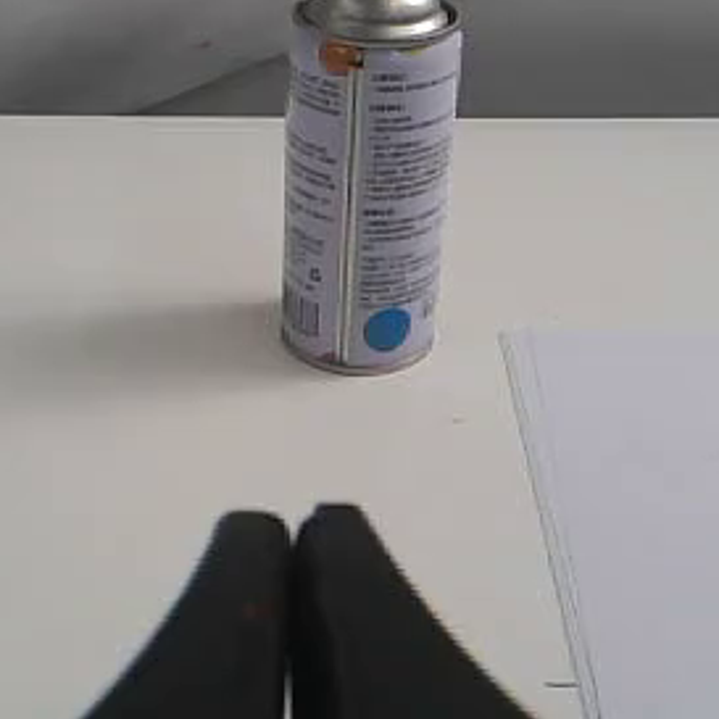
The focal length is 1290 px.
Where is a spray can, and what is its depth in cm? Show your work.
Location: (375, 38)
Endpoints: (287, 134), (449, 147)
Size in the image = √((449 − 287)² + (147 − 134)²) = 163 px
Real size ≈ 5.7 cm
Distance = focal length × real size ÷ size in the image = 1290 × 5.7 ÷ 163 = 45.1 cm
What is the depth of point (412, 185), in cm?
44.8
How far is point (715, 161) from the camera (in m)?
0.647
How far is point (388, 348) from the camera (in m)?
0.480
